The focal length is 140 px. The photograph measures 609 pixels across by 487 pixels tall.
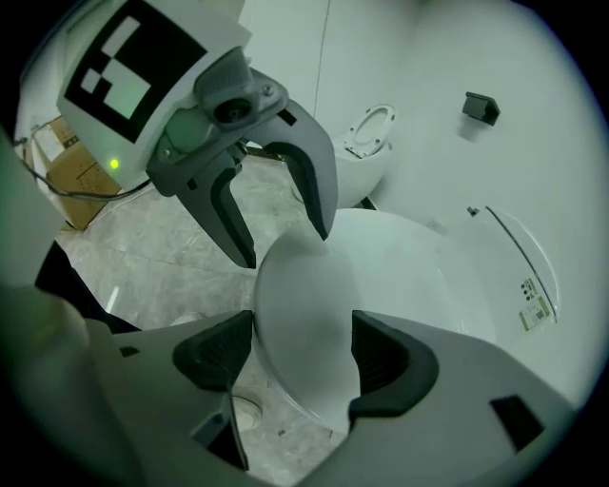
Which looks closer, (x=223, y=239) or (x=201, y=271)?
(x=223, y=239)

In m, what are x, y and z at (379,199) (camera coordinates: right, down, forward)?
(0.656, -0.370, 1.128)

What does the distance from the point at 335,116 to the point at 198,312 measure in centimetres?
177.9

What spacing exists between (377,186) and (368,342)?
4.519 ft

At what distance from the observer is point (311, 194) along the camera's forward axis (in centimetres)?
10.9

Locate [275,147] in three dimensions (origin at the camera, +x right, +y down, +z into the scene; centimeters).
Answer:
(-1.9, -6.5, 8.8)

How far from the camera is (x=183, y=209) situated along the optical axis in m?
0.670

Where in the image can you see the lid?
[381,277]

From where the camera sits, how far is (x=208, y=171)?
0.258 ft

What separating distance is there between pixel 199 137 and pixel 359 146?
1085 mm

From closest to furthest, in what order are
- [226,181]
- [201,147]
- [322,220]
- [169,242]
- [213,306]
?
[201,147] → [226,181] → [322,220] → [213,306] → [169,242]

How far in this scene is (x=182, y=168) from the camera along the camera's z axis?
0.072 m

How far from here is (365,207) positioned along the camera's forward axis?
1.277m

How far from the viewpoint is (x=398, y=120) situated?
2.815ft

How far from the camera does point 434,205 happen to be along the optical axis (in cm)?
65.3

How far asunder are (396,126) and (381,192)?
0.608 m

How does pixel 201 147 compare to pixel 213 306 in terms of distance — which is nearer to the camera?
pixel 201 147

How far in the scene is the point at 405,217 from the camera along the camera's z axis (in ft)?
2.819
